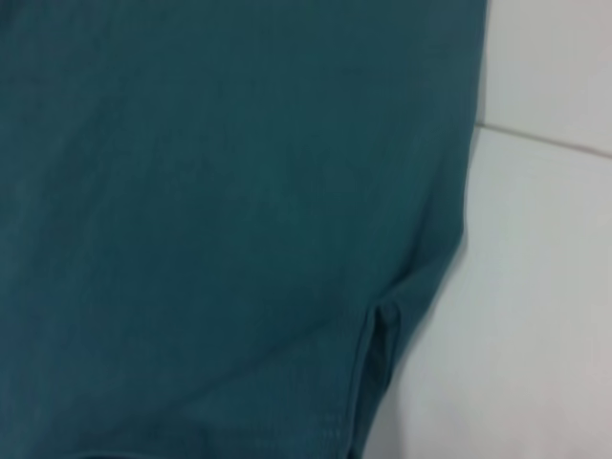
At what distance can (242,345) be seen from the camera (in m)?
0.220

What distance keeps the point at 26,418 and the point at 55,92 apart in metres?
0.142

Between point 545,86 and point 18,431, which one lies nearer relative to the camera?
point 18,431

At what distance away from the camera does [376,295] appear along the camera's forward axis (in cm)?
23.3

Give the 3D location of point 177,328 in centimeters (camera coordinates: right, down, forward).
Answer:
(-5.1, 3.7, 22.0)

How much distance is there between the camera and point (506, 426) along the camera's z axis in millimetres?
222

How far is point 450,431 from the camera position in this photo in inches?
8.60

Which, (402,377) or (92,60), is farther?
(92,60)

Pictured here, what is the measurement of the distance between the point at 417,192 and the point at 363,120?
1.78 inches

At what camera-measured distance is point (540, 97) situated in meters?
0.300

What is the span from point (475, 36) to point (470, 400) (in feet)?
0.629

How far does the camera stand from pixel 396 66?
0.295 m

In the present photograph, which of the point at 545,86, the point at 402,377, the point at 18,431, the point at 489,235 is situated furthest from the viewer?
the point at 545,86

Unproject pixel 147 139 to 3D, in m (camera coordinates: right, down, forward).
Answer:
(-0.072, -0.041, 0.257)

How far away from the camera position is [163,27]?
287 millimetres

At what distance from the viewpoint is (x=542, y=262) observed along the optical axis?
0.256 m

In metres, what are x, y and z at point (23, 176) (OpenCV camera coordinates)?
(-0.119, -0.023, 0.241)

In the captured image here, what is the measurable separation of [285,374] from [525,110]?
0.183 meters

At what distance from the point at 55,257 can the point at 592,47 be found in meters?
0.293

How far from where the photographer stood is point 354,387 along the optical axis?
216mm

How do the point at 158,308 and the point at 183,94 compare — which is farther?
the point at 183,94

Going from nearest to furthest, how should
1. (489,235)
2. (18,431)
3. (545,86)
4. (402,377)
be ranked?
(18,431), (402,377), (489,235), (545,86)

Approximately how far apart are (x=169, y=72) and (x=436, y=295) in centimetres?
16.0
